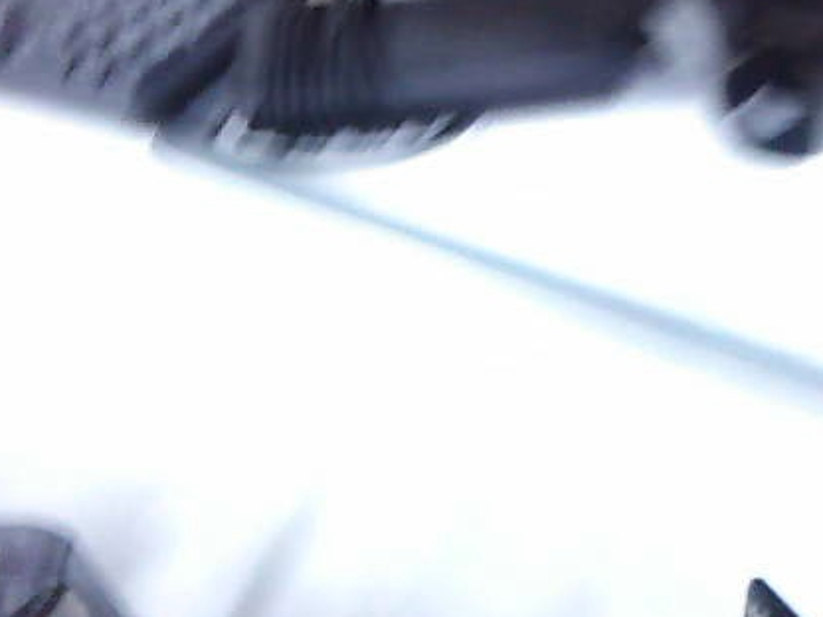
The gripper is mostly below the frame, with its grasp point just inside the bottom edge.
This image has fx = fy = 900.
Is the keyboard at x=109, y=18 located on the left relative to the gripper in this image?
yes

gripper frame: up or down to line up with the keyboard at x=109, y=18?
Move down.

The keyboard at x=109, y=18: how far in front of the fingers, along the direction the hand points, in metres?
That'd be 0.307 m.

